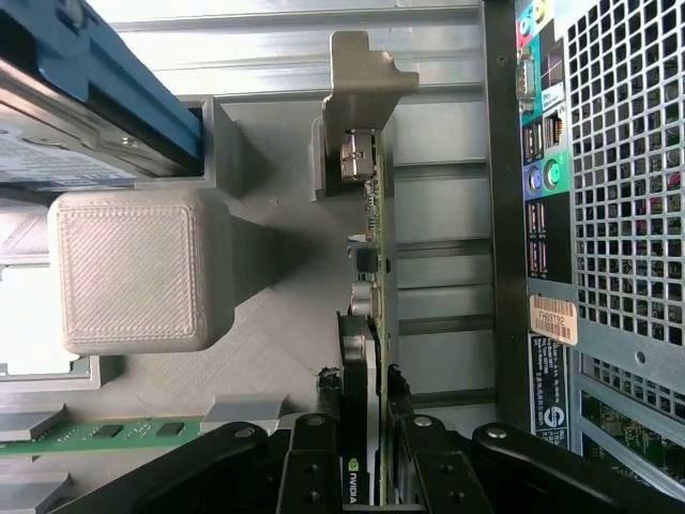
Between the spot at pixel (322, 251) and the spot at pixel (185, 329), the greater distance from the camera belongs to the spot at pixel (322, 251).
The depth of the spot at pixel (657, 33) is 119 millimeters.
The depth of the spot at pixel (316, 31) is 214 millimeters.
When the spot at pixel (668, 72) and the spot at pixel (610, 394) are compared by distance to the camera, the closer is the spot at pixel (668, 72).
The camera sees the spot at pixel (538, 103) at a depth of 184 millimeters.
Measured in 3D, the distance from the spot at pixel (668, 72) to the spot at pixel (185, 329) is 142 millimeters.
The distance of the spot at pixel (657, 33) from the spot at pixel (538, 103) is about 65 millimeters.
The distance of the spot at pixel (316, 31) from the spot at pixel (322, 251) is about 112 millimeters.
